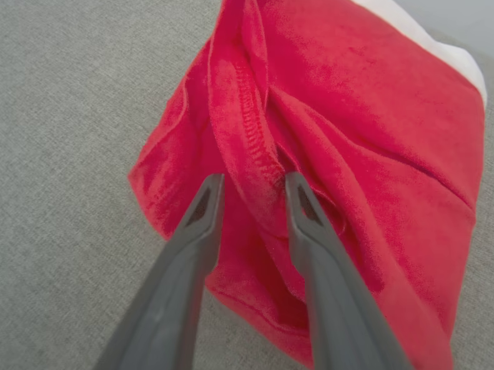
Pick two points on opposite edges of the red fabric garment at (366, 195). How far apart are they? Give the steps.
True size ≈ 15.6 cm
Endpoints: (192, 65), (464, 268)
Apparent size = √((464 - 192)² + (268 - 65)²) = 339 px
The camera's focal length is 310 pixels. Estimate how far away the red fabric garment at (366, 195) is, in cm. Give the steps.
Depth = focal length × true size / apparent size = 310 × 15.6 / 339 = 14.3 cm
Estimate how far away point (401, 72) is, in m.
0.148
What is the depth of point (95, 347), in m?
0.135
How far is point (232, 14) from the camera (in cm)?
13.8
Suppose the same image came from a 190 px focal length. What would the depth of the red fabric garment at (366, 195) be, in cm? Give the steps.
Depth = focal length × true size / apparent size = 190 × 15.6 / 339 = 8.7 cm
